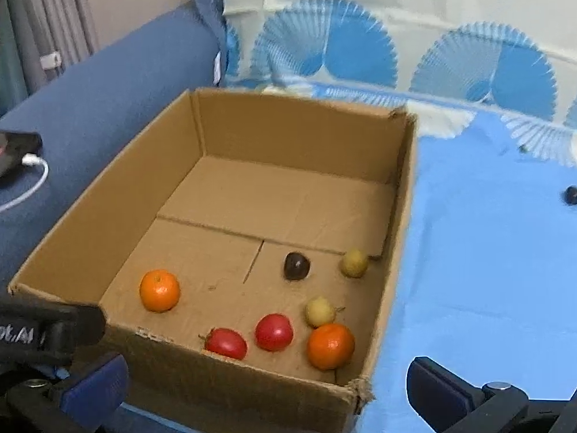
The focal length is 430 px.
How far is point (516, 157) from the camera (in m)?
0.57
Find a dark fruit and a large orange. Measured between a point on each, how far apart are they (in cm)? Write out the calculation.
Dark fruit: at (296, 268), depth ≈ 40.7 cm
Large orange: at (331, 343), depth ≈ 32.4 cm
Difference across the image ≈ 6.0 cm
Depth difference = 40.7 - 32.4 = 8.3 cm
Distance = sqrt(difference across the image^2 + depth difference^2) = sqrt(6.0^2 + 8.3^2) = 10.2 cm
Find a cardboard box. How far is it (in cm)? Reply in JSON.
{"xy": [232, 182], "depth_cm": 52.8}
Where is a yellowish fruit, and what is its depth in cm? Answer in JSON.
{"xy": [353, 263], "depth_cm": 40.3}
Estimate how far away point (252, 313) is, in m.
0.39
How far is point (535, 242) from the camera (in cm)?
45.3
